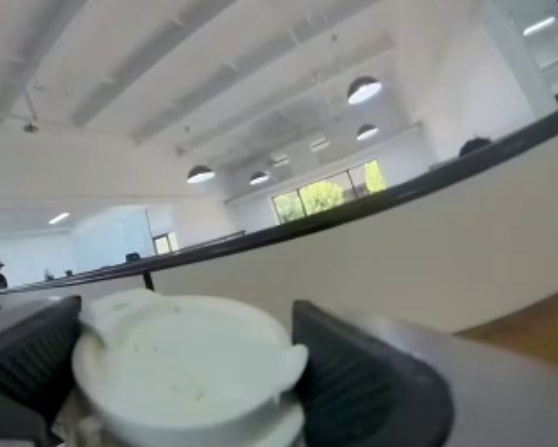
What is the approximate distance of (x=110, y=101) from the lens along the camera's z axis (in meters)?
3.19

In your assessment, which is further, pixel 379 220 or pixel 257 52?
pixel 257 52

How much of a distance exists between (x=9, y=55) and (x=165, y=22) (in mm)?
2012

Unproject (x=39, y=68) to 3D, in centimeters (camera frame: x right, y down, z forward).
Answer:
(-264.9, -174.3, 187.7)

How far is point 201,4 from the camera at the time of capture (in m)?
2.54

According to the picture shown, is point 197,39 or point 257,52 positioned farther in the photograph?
point 257,52

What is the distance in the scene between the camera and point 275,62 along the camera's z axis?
13.035 ft

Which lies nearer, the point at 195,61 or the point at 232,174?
the point at 195,61

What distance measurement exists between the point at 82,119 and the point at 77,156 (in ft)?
2.18

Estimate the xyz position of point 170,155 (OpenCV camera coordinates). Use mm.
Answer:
(-2289, -1454, 5302)

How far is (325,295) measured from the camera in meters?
0.58

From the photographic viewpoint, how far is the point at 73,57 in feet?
7.23

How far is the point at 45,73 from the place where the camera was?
6.982 ft

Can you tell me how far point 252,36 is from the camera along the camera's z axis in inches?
135.85

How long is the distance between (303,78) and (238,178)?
270.7 cm

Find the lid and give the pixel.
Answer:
[186, 384]

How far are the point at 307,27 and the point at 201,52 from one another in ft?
5.80

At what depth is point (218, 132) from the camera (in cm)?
541.4
